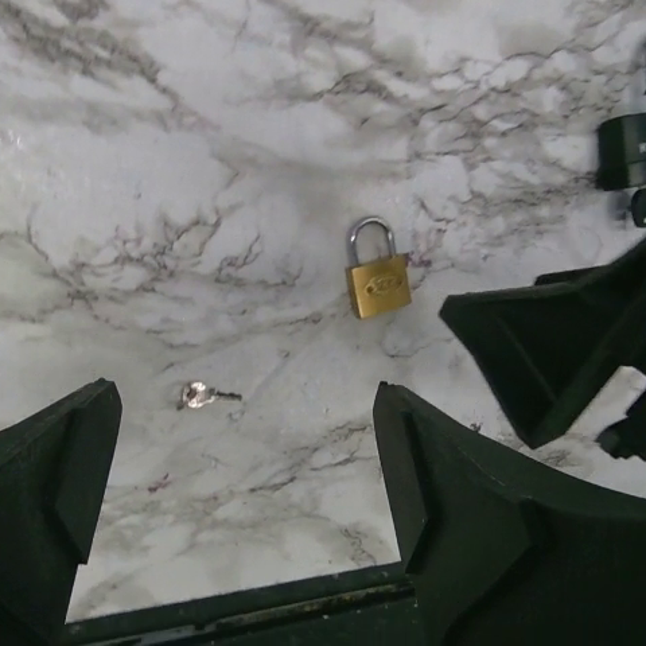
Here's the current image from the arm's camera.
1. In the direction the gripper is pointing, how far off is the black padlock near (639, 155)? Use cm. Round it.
about 23 cm
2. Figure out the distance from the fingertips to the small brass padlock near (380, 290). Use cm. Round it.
about 18 cm
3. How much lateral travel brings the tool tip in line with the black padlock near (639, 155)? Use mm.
right 257 mm
